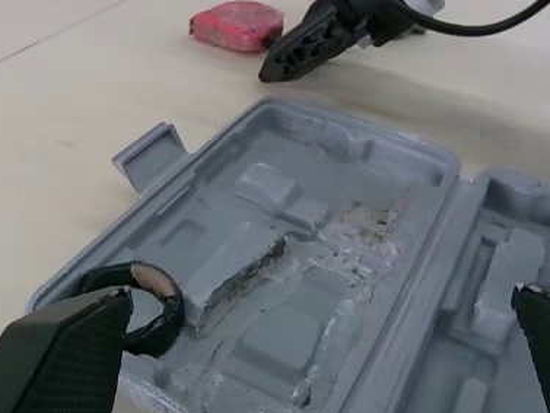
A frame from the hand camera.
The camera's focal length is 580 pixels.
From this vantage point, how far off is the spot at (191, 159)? About 28.7 centimeters
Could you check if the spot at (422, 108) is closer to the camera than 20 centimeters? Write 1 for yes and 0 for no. 0
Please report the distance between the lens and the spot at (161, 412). About 18.7 centimeters
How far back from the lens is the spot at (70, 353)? About 7.4 centimeters
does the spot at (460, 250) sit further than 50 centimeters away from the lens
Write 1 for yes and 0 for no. 0
